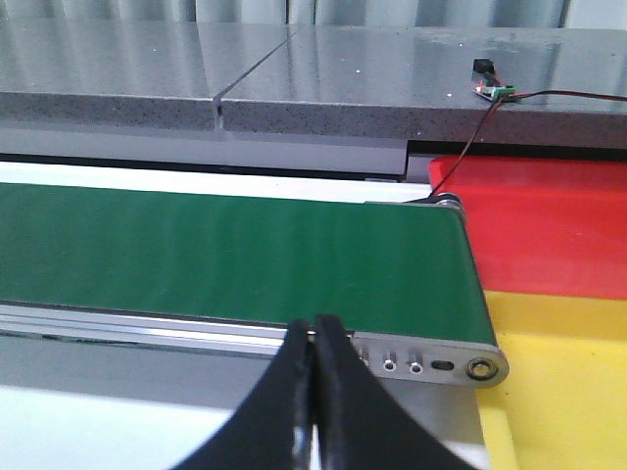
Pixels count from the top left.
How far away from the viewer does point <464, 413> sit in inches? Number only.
11.7
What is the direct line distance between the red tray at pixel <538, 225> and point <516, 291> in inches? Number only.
6.4
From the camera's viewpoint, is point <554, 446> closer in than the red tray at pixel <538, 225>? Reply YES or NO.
YES
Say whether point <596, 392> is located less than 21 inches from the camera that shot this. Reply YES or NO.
YES
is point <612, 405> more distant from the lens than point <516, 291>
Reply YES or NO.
NO
